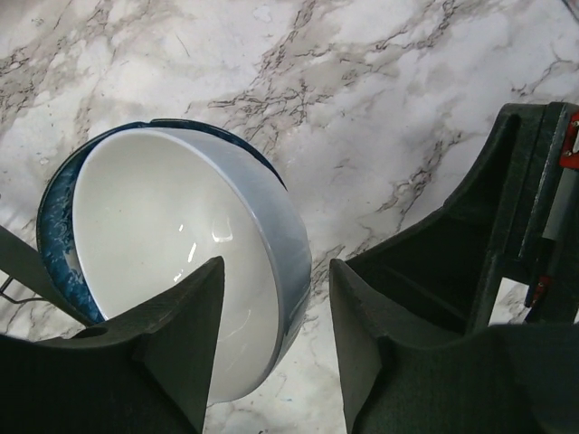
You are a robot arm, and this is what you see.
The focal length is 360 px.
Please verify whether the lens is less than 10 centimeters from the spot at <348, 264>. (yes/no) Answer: No
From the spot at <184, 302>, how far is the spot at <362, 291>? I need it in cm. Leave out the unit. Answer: 5.1
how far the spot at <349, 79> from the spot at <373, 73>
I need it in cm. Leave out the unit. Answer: 2.1
